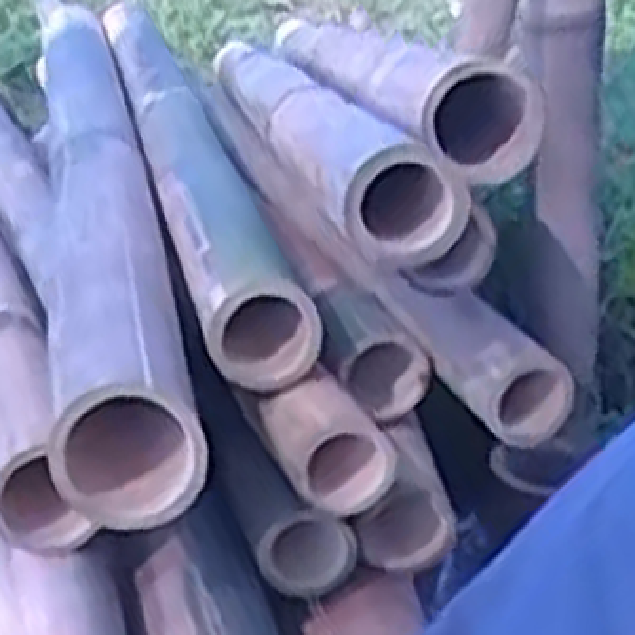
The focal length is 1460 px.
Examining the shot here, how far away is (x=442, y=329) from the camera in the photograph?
793 mm

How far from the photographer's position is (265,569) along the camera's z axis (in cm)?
73.9

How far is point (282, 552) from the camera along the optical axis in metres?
0.751

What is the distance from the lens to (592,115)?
1.088 metres

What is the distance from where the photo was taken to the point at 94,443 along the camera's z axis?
0.618 meters

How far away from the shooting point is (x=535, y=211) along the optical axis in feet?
3.639

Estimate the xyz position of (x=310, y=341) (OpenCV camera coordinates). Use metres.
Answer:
(-0.004, 0.012, 0.752)

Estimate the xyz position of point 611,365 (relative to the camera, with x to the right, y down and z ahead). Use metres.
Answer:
(0.231, 0.040, 1.186)

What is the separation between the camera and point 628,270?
118.0cm

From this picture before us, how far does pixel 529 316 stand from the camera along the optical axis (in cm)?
114.7

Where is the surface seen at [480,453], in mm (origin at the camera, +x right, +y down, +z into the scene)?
(114, 96, 1040)

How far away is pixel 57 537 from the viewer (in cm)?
70.3

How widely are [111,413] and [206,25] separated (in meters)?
1.319

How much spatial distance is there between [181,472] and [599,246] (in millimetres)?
577

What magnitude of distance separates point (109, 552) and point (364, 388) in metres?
0.182

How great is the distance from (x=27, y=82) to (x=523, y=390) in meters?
1.127
